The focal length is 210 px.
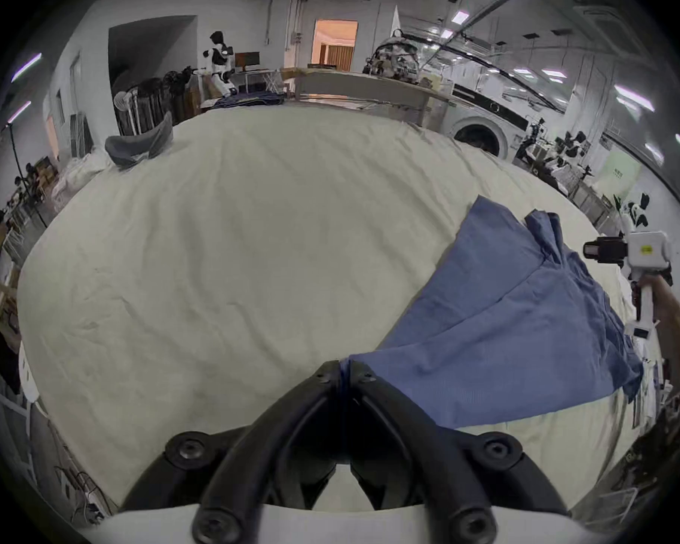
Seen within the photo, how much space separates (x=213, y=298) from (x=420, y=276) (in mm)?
195

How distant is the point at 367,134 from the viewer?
18.11 inches

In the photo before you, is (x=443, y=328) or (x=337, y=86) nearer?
(x=443, y=328)

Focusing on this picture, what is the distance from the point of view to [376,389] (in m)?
0.09

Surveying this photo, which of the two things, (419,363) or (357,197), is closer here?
(419,363)

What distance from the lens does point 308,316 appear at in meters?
0.17

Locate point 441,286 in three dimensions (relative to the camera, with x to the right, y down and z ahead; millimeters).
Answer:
(103, 15, 200)

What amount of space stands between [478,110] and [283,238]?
4.845 feet

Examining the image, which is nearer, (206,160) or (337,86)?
(206,160)

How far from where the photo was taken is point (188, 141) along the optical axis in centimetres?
34.4

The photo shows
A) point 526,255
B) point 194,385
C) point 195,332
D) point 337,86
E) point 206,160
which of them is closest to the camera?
point 194,385

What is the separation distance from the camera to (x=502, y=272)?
0.22m

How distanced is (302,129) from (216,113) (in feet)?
1.37

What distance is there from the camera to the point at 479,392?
0.14 m

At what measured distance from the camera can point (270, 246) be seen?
0.20 meters

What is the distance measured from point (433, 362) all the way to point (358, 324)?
0.222 feet

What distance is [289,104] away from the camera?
2.080ft

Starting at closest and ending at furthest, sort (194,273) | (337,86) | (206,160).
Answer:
(194,273) < (206,160) < (337,86)

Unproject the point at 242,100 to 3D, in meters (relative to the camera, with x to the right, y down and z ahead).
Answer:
(-0.371, -0.652, 0.578)

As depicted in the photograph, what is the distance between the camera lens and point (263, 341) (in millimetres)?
148

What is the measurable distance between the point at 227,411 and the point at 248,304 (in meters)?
0.09

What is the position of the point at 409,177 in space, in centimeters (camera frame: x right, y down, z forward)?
(12.0, -16.4, 33.2)

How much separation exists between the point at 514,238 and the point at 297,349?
0.35 meters
